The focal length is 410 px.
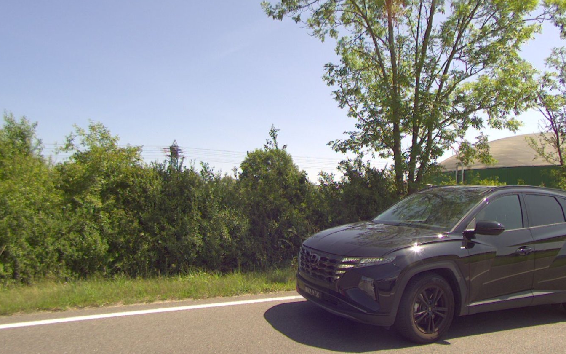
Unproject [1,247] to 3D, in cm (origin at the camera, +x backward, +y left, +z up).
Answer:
(-662, 449, -108)

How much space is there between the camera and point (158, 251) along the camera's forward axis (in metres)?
7.71

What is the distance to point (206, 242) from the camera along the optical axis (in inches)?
311

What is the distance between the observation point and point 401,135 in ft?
35.8

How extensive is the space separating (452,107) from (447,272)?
7.76 metres

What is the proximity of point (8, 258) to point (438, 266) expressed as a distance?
6.51 metres

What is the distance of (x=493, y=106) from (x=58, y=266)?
11.0 metres

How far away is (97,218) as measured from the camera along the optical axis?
8.01 metres

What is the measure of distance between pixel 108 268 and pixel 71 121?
2.96 metres

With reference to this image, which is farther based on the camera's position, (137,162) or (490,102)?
(490,102)

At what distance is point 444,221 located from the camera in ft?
19.4

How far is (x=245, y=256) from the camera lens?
27.2 ft

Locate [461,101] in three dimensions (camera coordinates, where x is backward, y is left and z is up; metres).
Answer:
(-10.96, -4.70, 1.90)

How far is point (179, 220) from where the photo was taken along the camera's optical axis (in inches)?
316

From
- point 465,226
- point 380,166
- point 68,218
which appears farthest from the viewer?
point 380,166

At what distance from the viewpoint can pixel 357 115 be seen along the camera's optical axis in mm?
12326

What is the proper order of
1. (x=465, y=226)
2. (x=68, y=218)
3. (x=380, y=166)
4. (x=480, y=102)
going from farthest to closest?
(x=480, y=102), (x=380, y=166), (x=68, y=218), (x=465, y=226)

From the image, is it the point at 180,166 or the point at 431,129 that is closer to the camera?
the point at 180,166

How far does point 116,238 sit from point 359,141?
6.54 m

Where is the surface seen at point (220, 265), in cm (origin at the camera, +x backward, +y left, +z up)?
(-802, 122, -166)

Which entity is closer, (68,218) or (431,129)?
(68,218)

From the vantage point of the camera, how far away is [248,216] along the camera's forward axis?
8.95 m

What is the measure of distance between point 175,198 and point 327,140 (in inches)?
188
